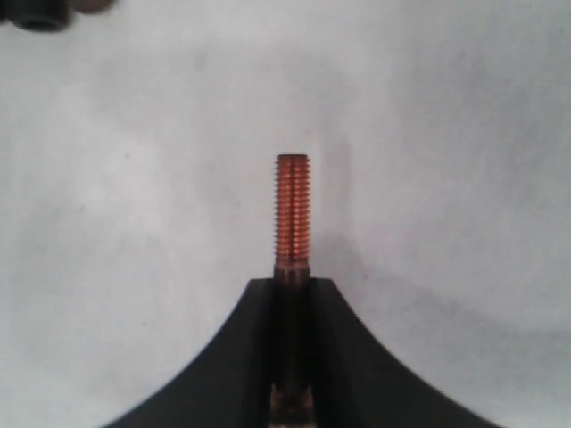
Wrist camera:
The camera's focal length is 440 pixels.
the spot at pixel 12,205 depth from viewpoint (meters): 0.216
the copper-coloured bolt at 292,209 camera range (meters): 0.111
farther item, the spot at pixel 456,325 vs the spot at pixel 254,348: spot at pixel 456,325
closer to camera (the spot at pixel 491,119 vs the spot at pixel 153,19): spot at pixel 491,119
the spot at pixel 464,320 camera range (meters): 0.147
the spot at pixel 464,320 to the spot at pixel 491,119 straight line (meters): 0.066
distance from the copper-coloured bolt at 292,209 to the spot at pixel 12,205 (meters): 0.171
